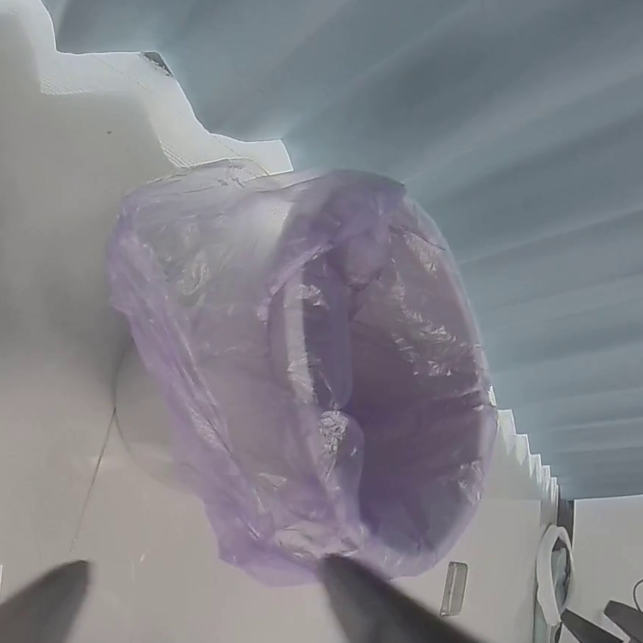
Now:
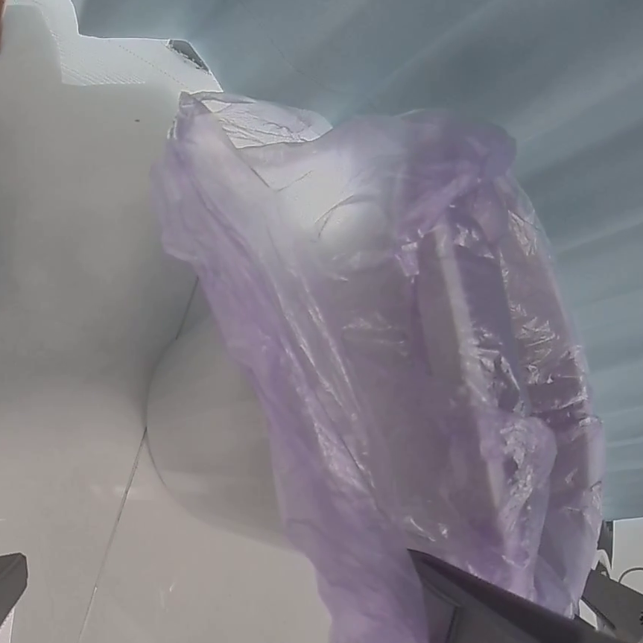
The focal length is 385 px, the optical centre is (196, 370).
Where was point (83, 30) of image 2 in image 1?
[60, 47]
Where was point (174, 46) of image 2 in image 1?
[146, 56]
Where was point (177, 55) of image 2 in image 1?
[149, 63]
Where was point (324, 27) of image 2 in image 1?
[279, 50]
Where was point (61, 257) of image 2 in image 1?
[40, 260]
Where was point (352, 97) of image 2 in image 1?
[307, 108]
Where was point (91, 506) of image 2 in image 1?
[67, 473]
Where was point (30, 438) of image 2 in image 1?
[16, 417]
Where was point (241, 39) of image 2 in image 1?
[205, 54]
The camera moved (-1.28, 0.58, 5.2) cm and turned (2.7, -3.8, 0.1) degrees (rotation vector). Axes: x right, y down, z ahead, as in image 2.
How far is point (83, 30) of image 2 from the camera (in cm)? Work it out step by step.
Same point in image 1: (60, 47)
Lens distortion: too large to triangulate
Depth ≈ 30.4 cm
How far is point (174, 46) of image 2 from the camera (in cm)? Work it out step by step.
Same point in image 1: (146, 56)
Lens distortion: too large to triangulate
Depth ≈ 40.7 cm
